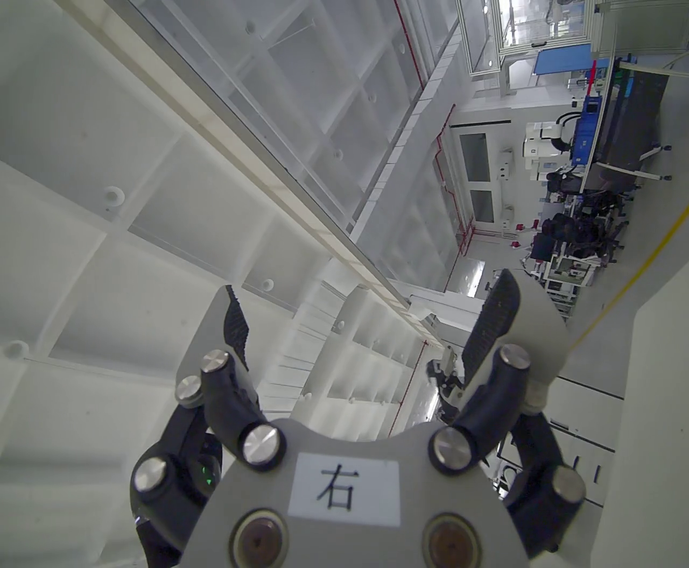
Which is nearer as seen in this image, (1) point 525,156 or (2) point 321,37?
(2) point 321,37

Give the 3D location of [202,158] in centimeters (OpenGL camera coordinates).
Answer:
(-128.3, 100.5, -225.6)

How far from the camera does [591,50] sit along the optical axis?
6.599 ft

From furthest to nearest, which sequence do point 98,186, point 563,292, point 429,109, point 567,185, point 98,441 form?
1. point 563,292
2. point 429,109
3. point 567,185
4. point 98,441
5. point 98,186

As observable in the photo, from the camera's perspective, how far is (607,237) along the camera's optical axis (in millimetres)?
3564

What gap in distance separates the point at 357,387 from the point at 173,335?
3.52 metres

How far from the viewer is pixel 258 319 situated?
3.12 metres

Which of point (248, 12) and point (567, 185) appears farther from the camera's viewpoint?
point (567, 185)

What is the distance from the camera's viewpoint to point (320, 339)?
3.81 metres

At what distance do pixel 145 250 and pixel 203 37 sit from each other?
200.7 centimetres

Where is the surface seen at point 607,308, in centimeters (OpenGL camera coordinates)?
(339.0, -48.8, -316.4)

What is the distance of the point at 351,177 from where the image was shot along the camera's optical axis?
383.8 centimetres

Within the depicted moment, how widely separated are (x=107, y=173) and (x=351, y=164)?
115.65 inches

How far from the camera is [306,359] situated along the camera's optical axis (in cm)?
371.3

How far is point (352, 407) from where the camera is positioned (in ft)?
16.06

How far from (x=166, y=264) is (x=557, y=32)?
4.11 metres

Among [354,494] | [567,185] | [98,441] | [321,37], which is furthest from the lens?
[567,185]

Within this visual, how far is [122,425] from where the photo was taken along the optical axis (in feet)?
7.02

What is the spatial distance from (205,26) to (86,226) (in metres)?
2.05

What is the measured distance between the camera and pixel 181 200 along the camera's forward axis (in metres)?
2.22

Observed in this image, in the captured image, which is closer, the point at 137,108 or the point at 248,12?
the point at 137,108

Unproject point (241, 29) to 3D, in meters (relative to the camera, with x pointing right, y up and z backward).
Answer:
(-1.035, 2.384, -2.394)

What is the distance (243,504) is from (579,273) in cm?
582.0
